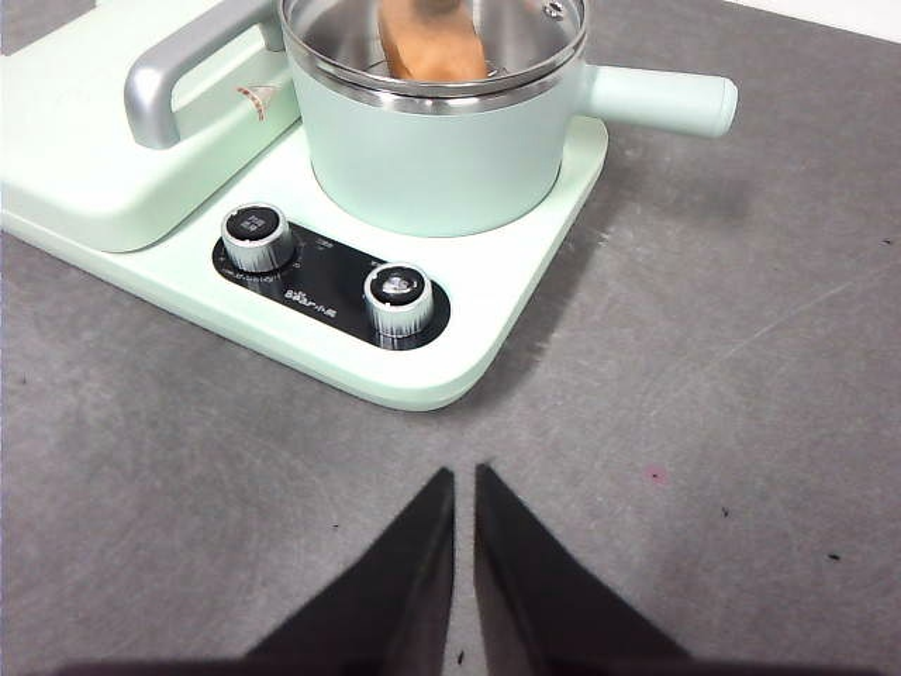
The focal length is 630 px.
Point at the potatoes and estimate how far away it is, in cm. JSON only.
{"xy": [434, 48], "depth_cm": 32.6}
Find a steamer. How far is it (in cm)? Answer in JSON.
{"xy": [438, 148], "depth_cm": 30.6}
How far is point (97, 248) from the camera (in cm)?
33.7
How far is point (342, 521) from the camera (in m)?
0.313
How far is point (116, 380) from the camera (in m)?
0.357
